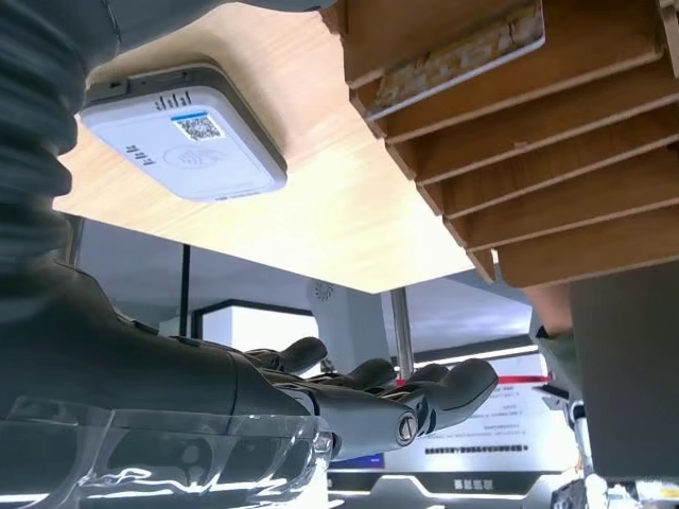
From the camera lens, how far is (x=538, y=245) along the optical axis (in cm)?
22.9

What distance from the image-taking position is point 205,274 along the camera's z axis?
3.148m

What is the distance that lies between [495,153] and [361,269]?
475 millimetres

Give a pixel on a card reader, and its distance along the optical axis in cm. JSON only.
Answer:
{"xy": [184, 143], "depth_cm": 29.0}

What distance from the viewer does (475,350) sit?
279.68 inches

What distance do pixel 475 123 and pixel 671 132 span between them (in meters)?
0.072

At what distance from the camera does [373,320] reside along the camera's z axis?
64.32 inches

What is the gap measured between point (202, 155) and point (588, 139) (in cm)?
22.7

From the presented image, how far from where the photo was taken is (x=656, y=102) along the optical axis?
144 mm

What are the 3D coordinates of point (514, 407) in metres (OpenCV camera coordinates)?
(2.715, 2.381, 6.809)

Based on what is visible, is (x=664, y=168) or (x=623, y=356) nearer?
(x=664, y=168)

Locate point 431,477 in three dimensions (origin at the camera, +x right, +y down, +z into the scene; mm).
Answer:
(1523, 3684, 7327)

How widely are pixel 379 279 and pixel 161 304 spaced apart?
11.131ft

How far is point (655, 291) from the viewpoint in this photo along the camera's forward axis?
0.239m

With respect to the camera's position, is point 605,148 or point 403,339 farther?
point 403,339

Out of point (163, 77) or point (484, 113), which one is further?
point (163, 77)

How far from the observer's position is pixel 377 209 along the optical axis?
18.19 inches

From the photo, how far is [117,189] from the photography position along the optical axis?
39.5cm
